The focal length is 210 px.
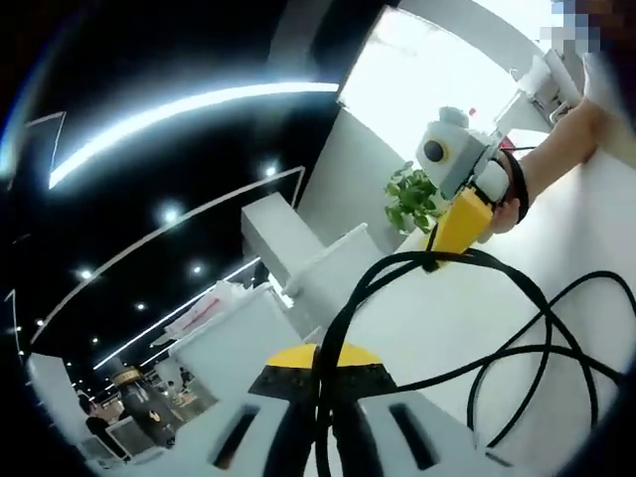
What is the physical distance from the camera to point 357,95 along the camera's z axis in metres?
2.422

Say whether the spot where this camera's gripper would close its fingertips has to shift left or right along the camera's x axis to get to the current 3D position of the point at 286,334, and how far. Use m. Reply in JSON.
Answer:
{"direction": "left", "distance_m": 0.123}

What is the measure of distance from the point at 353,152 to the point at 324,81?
1.189 m

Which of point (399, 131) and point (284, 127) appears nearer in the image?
point (399, 131)

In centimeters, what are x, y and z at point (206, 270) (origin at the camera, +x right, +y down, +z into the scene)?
(-254.3, 60.3, 394.2)

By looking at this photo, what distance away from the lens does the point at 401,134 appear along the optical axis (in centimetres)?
231.5

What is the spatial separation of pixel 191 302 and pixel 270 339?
491.5 centimetres

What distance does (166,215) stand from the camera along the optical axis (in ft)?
7.264

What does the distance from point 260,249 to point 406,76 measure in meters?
3.293

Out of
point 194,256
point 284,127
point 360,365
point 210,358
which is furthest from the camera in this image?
point 194,256

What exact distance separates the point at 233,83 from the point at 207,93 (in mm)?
568

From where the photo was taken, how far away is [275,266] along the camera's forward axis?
312.6 cm

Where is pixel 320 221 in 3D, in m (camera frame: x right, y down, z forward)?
(-0.102, -0.446, 4.363)

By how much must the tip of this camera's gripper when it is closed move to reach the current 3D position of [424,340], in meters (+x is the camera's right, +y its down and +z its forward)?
(0.137, 0.082, 0.114)

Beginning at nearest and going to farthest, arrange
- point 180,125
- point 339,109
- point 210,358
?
point 210,358 → point 180,125 → point 339,109

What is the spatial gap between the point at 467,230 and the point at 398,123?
277.5 cm

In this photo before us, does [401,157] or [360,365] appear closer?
[360,365]

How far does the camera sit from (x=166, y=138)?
4.883ft

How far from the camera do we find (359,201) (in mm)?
3367

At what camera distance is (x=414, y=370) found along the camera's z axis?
197mm

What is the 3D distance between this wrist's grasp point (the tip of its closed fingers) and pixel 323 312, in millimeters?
641

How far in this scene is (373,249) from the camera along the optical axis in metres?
0.854

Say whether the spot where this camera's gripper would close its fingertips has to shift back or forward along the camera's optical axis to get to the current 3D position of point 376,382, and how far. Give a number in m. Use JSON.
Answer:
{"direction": "back", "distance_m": 0.060}

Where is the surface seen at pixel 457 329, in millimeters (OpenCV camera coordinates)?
(160, 105, 202)

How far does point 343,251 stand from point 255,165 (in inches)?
102.92

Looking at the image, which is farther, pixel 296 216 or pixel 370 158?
pixel 296 216

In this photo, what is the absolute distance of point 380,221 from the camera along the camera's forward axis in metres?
3.230
